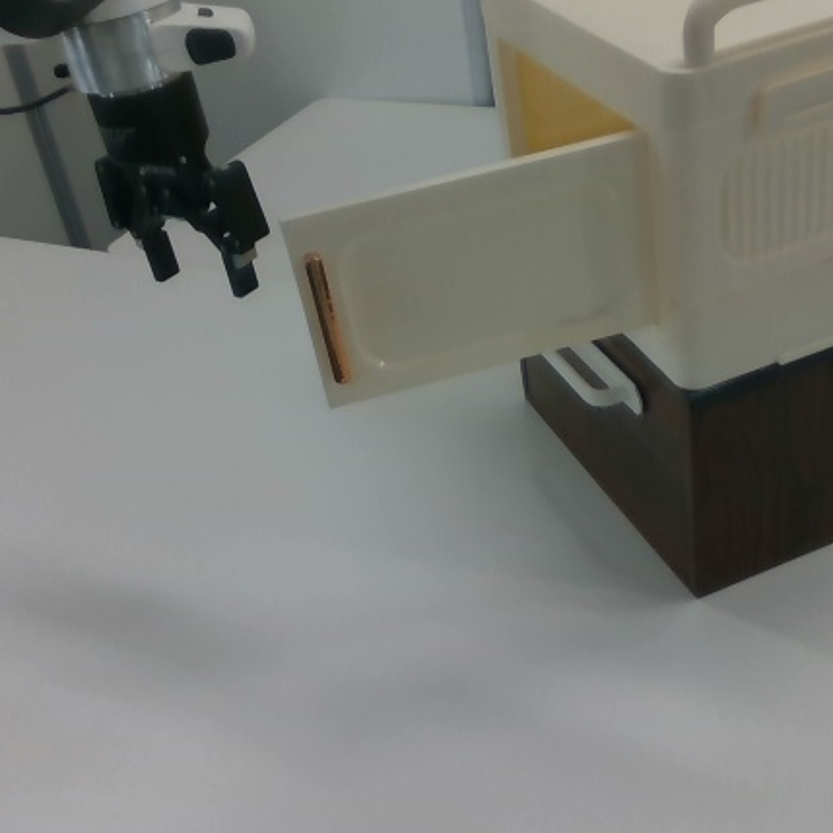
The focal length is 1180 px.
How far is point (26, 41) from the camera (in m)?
0.724
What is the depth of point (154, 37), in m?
0.795
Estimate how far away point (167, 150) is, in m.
0.836
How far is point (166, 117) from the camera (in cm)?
82.7
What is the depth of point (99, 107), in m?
0.827
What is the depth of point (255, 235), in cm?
86.1
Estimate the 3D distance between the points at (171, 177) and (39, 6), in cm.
18.2
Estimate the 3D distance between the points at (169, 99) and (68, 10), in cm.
11.4
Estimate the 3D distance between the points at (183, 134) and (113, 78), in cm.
6.2
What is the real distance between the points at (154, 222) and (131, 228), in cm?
1.9
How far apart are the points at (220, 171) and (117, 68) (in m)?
0.096
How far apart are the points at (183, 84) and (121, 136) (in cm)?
5.8
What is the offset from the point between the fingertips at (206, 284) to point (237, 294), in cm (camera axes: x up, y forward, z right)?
-1.0, -3.6, 3.2
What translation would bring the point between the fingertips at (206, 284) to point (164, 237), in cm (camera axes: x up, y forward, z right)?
3.8, 1.4, -3.7
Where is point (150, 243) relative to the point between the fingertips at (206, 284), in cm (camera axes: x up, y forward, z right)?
3.3, 0.4, -4.5
